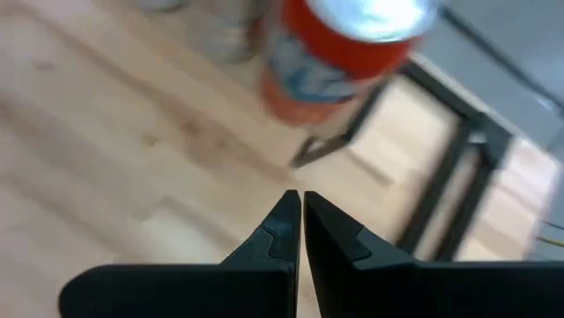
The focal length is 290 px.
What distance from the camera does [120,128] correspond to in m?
0.34

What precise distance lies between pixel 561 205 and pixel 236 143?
5.913 feet

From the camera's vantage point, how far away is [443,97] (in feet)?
1.35

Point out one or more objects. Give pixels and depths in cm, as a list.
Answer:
- red can (339, 53): 11.7 cm

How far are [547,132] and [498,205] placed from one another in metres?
1.54

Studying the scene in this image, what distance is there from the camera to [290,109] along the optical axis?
19.1 centimetres

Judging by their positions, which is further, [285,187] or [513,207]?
[513,207]

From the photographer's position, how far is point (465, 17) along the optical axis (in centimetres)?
149.1

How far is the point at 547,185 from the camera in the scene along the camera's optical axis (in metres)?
0.43

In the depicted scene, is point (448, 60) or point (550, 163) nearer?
point (550, 163)

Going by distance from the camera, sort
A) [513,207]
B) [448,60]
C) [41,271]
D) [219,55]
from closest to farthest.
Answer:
1. [219,55]
2. [41,271]
3. [513,207]
4. [448,60]

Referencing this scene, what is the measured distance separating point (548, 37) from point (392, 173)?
187.1 cm

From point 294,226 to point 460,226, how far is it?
1.295ft

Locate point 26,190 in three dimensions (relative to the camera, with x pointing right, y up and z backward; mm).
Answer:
(-280, -38, -314)

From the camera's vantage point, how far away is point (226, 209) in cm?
34.8

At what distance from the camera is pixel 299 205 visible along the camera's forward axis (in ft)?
0.30

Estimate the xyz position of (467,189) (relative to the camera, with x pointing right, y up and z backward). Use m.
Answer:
(0.265, -0.047, -0.402)

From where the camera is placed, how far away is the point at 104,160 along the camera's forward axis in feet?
1.09
